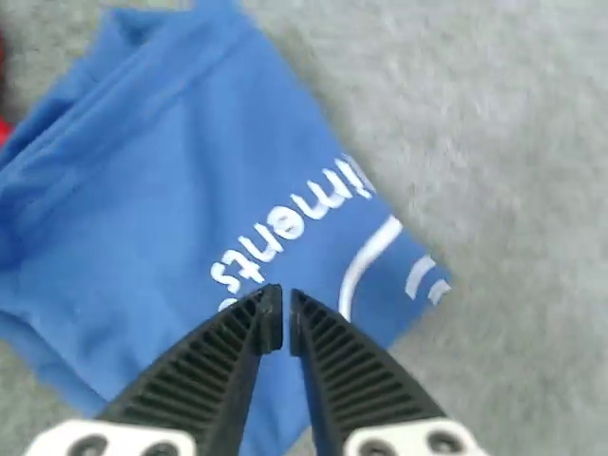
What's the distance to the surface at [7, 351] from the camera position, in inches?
The depth is 7.4 inches.
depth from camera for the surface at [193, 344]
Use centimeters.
The depth is 10.2 centimeters.
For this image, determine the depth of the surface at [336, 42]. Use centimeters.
About 19.6 centimeters from the camera.
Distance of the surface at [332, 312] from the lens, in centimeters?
It's about 11.9 centimeters away.
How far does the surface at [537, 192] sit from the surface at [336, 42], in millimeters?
Straight line: 122 millimeters.
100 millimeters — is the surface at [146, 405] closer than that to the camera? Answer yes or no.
yes
